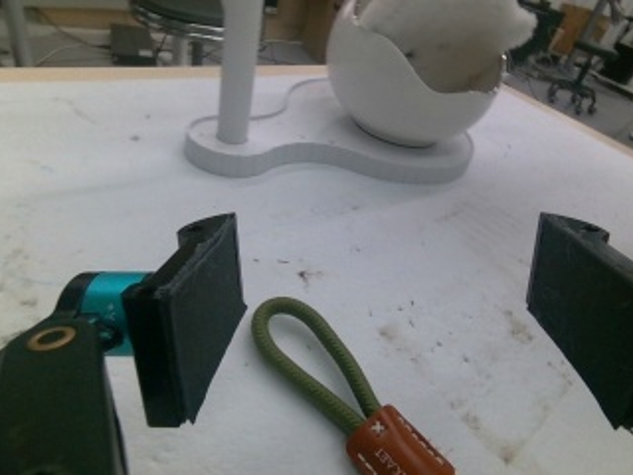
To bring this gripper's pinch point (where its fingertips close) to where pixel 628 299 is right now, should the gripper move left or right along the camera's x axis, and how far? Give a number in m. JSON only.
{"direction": "right", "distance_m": 0.037}

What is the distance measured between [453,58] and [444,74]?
15 millimetres

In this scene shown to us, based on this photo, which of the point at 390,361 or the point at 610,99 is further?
the point at 610,99

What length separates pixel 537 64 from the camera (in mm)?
3780

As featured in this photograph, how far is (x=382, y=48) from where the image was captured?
274 millimetres

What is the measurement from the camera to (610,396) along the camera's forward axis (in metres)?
0.076

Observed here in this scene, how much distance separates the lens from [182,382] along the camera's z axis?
7.8 cm

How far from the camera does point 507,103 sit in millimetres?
551

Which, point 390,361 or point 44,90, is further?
point 44,90

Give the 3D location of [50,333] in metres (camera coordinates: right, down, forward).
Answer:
(-0.041, 0.015, 0.069)

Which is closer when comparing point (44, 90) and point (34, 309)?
point (34, 309)

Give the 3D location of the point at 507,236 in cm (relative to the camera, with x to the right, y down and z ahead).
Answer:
(13.3, -0.1, 29.0)

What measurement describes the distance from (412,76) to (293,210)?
0.118 metres

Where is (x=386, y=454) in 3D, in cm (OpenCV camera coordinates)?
(2.4, 7.3, 14.4)

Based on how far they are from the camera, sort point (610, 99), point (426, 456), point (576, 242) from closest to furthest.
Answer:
point (576, 242), point (426, 456), point (610, 99)

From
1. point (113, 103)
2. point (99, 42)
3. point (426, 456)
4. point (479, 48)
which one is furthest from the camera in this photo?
point (99, 42)

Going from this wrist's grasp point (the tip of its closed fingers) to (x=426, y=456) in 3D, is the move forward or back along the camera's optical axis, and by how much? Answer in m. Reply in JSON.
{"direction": "forward", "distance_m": 0.030}

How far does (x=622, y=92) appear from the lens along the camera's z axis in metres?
3.971

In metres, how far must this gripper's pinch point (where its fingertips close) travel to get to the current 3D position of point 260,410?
0.083

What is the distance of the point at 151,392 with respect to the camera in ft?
0.256

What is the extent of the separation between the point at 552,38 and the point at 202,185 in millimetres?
4624

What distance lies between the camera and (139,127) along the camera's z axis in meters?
0.303

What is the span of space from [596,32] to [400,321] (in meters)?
5.086

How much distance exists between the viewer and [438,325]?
211 mm

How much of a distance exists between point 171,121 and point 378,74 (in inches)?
6.01

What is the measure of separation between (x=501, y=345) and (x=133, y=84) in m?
0.331

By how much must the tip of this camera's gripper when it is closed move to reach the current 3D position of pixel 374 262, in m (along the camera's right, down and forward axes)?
(0.015, 0.006, 0.128)
